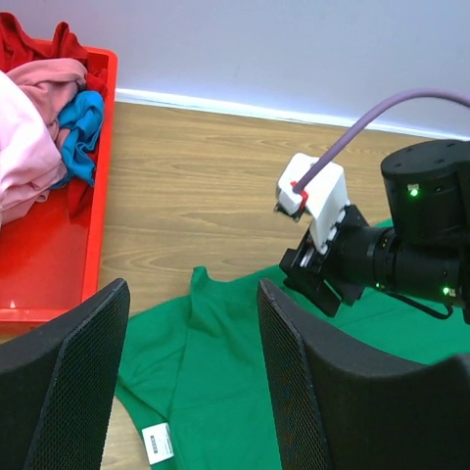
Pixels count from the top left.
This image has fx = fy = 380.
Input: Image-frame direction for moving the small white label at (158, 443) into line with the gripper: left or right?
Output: Right.
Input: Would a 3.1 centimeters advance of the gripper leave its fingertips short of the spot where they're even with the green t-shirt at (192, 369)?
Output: Yes.
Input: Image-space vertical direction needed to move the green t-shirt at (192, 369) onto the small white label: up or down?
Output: Down.
